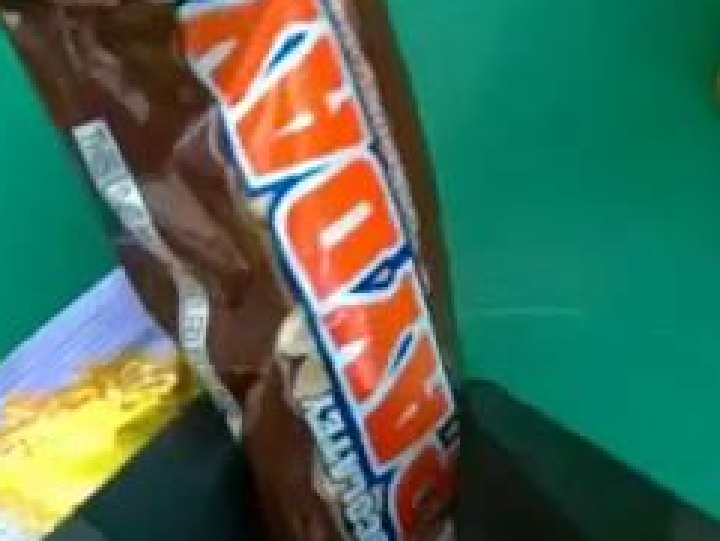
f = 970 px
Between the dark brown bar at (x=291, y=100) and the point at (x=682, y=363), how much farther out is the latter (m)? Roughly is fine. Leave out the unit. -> 0.04
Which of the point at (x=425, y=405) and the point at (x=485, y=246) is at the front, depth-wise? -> point at (x=425, y=405)
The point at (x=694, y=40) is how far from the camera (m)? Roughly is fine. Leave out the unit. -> 0.12
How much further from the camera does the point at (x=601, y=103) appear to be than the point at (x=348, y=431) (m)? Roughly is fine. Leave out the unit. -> 0.03
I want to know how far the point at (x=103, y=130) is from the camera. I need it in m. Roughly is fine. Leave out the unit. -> 0.08
